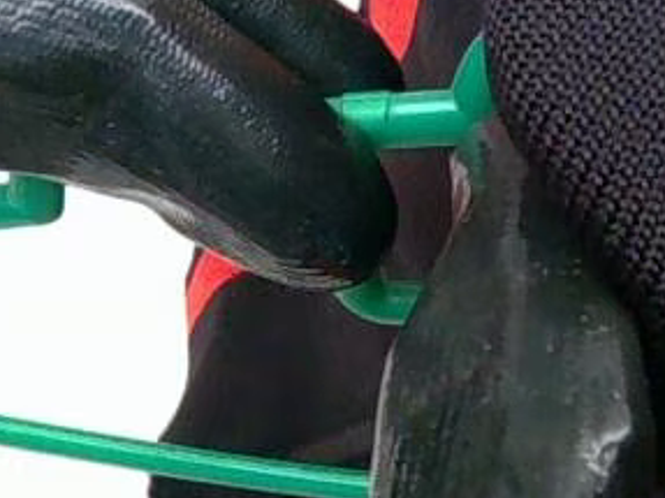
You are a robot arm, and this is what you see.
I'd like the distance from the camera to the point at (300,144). 91 millimeters
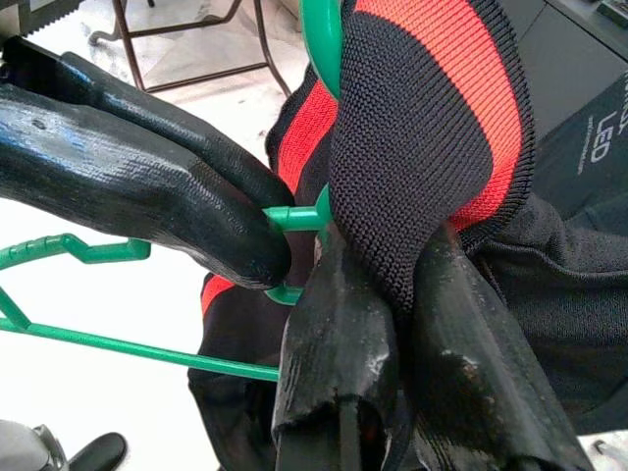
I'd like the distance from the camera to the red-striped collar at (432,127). 67 millimeters
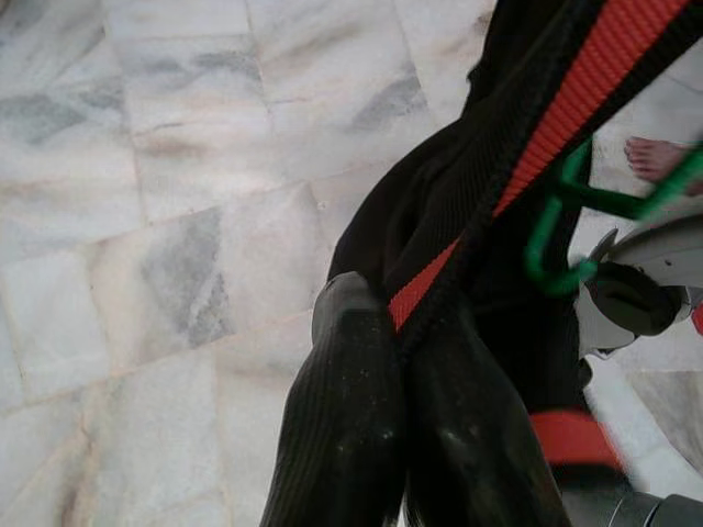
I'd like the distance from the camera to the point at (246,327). 755 millimeters
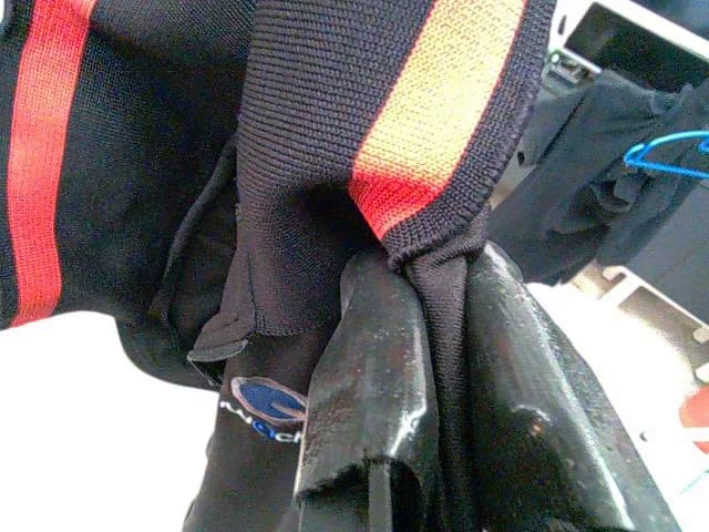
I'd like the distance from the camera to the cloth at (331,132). 68 millimeters
